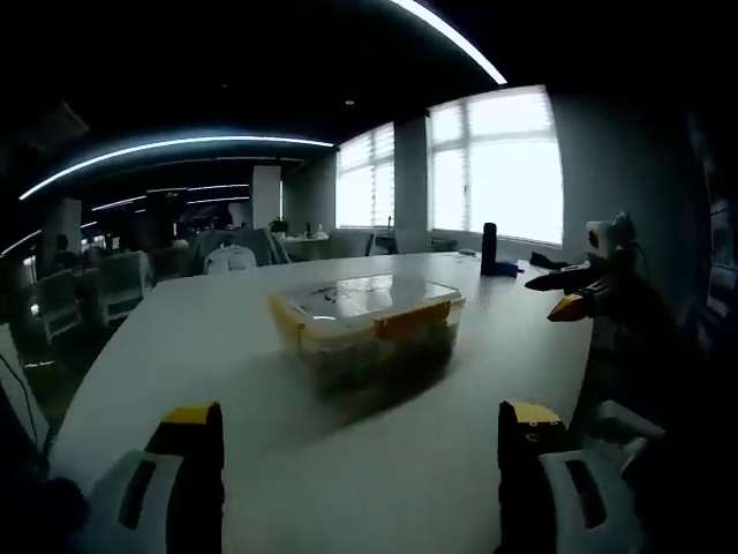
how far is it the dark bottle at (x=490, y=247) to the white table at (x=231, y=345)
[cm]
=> Roughly 96.0 cm in a straight line.
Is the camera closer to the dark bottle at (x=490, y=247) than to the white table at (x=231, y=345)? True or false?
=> False.
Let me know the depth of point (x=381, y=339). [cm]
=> Roughly 23.2 cm.
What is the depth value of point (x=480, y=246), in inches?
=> Somewhere near 96.2 in.
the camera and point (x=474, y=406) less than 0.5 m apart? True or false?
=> True.
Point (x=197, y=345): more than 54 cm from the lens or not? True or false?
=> False.
